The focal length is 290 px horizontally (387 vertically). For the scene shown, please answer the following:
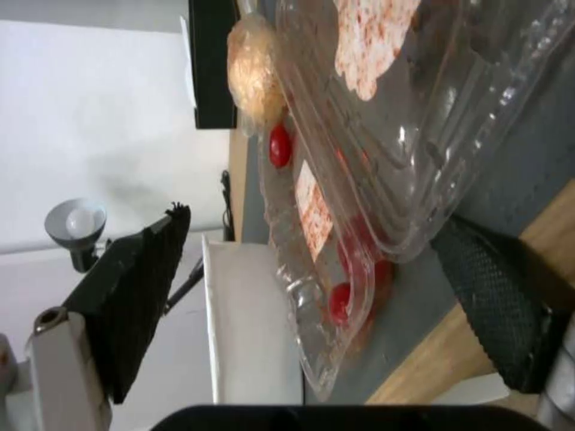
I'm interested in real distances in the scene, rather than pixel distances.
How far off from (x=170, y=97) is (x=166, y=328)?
0.786 meters

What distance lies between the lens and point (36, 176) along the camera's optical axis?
2.570 feet

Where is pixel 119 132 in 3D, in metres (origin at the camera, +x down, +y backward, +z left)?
(-0.164, -0.781, 0.454)

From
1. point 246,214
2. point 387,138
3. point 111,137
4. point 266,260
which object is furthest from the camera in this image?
point 111,137

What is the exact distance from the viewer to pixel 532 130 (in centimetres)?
9.0

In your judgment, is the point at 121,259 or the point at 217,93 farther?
the point at 217,93

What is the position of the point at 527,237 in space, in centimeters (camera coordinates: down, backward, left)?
(0.6, -9.4, -7.8)

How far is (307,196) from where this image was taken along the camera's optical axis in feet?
0.829

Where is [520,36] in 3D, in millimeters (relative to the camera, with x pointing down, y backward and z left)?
(-42, -90, -73)

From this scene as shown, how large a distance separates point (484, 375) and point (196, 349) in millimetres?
1254

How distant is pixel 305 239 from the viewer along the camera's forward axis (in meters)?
0.250

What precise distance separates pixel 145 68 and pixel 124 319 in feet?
2.473

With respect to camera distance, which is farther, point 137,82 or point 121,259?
point 137,82

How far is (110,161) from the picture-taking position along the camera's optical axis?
819 millimetres

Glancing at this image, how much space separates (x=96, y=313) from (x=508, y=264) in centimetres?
11.4

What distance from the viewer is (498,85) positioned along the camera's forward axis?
9.7 centimetres

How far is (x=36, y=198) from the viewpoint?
2.684ft

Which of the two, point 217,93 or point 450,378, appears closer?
point 450,378

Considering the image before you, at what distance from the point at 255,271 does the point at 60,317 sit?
26.1cm

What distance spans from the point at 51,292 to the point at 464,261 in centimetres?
121.2

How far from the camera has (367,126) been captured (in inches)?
6.44

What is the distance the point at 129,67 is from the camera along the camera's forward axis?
69.8 cm

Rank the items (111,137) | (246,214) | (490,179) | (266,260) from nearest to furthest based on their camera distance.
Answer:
1. (490,179)
2. (266,260)
3. (246,214)
4. (111,137)
